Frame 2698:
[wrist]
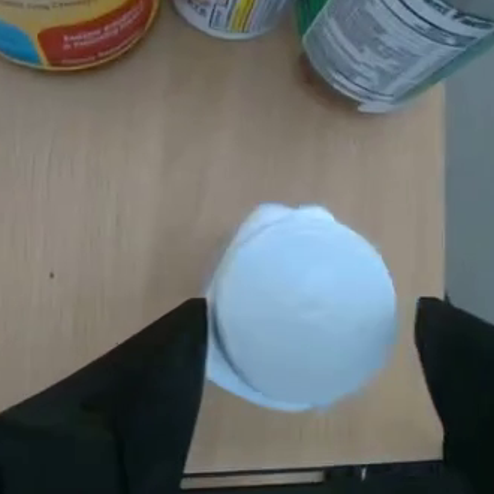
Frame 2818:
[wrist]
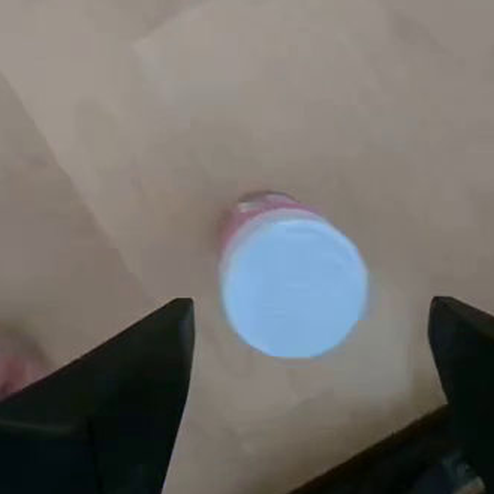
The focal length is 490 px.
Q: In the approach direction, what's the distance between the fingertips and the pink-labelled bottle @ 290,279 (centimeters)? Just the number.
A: 2.0
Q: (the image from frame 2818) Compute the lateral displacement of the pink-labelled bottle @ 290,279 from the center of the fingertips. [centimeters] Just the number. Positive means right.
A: -0.3
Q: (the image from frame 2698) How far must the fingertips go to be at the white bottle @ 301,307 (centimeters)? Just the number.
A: 1.1
